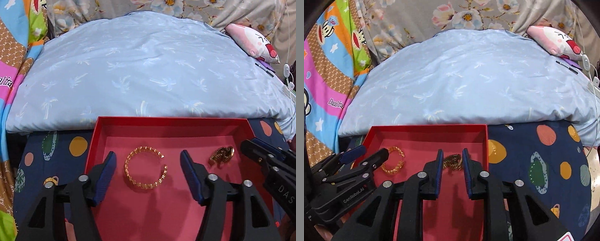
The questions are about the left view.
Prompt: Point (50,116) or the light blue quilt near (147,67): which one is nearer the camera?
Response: point (50,116)

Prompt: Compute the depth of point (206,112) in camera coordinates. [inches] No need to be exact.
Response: 8

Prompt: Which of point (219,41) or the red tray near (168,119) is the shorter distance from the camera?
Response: red tray near (168,119)

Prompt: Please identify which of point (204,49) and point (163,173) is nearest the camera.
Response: point (163,173)

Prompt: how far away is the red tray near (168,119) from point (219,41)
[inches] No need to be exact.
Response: 28

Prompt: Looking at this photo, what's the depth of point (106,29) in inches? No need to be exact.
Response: 20

